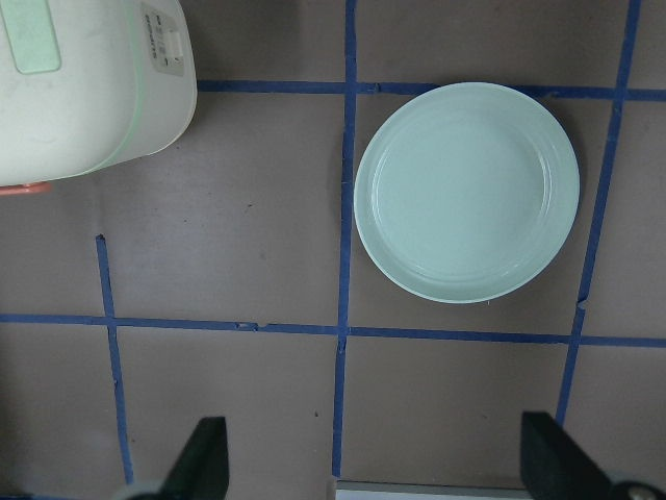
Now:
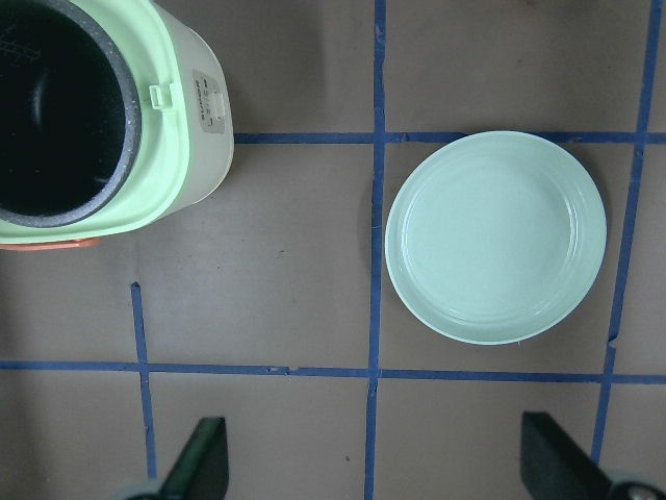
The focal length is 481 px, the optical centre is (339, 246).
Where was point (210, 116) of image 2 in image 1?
[165, 55]
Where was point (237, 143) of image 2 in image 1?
[202, 90]
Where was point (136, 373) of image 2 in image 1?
[104, 327]
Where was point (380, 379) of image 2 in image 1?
[348, 337]
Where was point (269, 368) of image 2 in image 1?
[237, 324]
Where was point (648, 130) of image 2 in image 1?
[628, 86]
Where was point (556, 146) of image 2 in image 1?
[532, 100]
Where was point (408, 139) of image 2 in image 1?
[380, 89]
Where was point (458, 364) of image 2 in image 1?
[427, 322]
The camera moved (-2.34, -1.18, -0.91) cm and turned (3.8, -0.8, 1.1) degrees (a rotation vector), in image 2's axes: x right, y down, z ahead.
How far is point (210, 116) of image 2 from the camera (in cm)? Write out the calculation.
In image 1: (165, 55)
Lens distortion: small
Corrected for the turn = (165, 55) rotated by (-3.8, 0.8, -1.1) degrees = (173, 95)
Shift in x = 173 - 210 = -37 px
Pixels from centre = 173 - 339 = -166 px
Depth = (focal length × move right - pixels from centre × move ahead) / shift = (481 × (-2.34) - (-166) × (-0.91)) / (-37) = (-1125.54 - 151.06) / (-37) = -1276.6 / (-37) = 34.5 cm
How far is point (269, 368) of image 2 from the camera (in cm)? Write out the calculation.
In image 1: (237, 324)
Lens distortion: small
Corrected for the turn = (237, 324) rotated by (-3.8, 0.8, -1.1) degrees = (245, 359)
Shift in x = 245 - 269 = -24 px
Pixels from centre = 245 - 339 = -94 px
Depth = (focal length × move right - pixels from centre × move ahead) / shift = (481 × (-2.34) - (-94) × (-0.91)) / (-24) = (-1125.54 - 85.54) / (-24) = -1211.08 / (-24) = 50.5 cm
